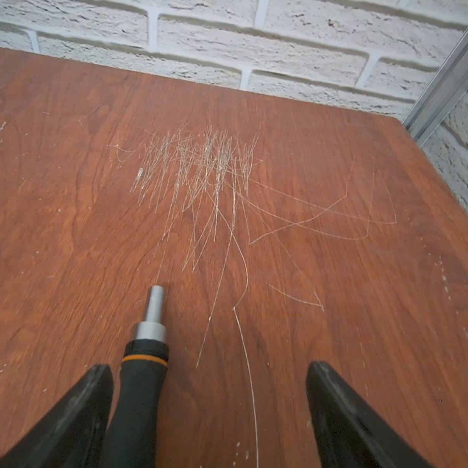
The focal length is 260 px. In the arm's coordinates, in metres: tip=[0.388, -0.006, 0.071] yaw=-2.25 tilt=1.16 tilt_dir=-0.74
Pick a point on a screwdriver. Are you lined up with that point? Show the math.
Screwdriver: pixel (142, 385)
Going straight down, the gripper lands at: (201, 407)
Offset right in the image: about -0.029 m
Offset up in the image: about 0.005 m
Image right, in the arm's axes = (cos(yaw), sin(yaw)) = (cos(-2.25), sin(-2.25)) = (-0.628, -0.778)
Image up, in the arm's axes = (-sin(yaw), cos(yaw)) = (0.778, -0.628)
Move = offset right * image right + offset up * image up = -0.029 * (-0.628, -0.778) + 0.005 * (0.778, -0.628) = (0.022, 0.019) m
Goal = tip + move = (0.388, -0.006) + (0.022, 0.019) = (0.410, 0.013) m
Distance to move = sqrt(0.022^2 + 0.019^2) = 0.029 m
Lined up (within 0.02 m)? 0.029 >= 0.02, so no
